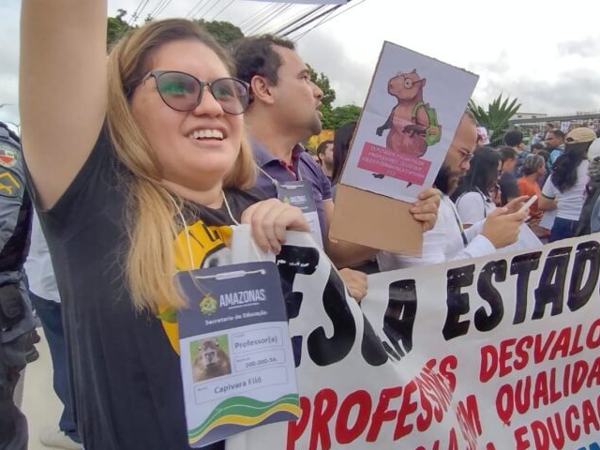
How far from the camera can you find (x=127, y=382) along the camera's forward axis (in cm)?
100

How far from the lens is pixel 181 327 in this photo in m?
0.96

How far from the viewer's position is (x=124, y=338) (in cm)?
98

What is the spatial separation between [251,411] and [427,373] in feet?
3.20

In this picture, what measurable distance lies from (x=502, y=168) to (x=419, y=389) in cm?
585

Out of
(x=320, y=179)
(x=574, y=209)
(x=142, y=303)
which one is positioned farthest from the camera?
(x=574, y=209)

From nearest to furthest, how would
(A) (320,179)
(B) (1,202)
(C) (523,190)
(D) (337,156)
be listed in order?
(B) (1,202)
(A) (320,179)
(D) (337,156)
(C) (523,190)

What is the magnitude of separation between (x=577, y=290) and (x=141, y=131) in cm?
199

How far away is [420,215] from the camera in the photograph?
1.77 m

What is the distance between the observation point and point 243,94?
1.23 meters

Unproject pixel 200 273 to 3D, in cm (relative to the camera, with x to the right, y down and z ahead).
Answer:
(-20, 10, 99)

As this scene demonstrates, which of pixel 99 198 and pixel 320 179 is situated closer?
pixel 99 198

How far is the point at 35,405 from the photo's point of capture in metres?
3.64

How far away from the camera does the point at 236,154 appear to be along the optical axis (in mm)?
1185

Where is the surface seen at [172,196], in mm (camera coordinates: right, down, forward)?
(-274, -62, 1079)

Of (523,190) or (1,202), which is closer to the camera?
(1,202)

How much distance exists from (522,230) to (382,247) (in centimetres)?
114

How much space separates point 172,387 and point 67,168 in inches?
18.6

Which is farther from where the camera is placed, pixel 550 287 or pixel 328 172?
pixel 328 172

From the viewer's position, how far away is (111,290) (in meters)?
0.98

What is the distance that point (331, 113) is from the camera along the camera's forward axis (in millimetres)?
44373

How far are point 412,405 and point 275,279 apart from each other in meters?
0.83

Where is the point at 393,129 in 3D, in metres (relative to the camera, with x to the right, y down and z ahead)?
(0.33, -0.34, 1.71)
